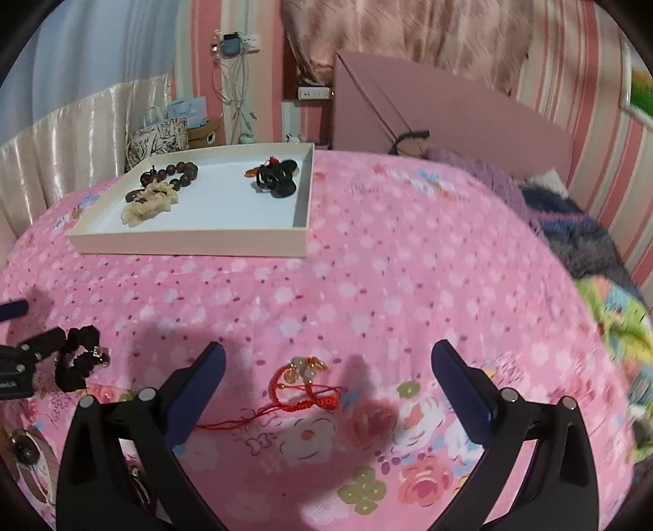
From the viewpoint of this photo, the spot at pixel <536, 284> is 22.1 cm away.
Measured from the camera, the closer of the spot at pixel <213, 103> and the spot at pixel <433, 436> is the spot at pixel <433, 436>.
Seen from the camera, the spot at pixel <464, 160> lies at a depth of 87.4 cm.
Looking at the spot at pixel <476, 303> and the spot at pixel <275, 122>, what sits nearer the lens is the spot at pixel <476, 303>.
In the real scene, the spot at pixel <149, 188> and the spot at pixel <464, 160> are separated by 107.3 cm, point to point.
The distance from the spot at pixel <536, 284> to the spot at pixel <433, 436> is 22.2 cm.
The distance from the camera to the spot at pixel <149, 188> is 27.7 cm.
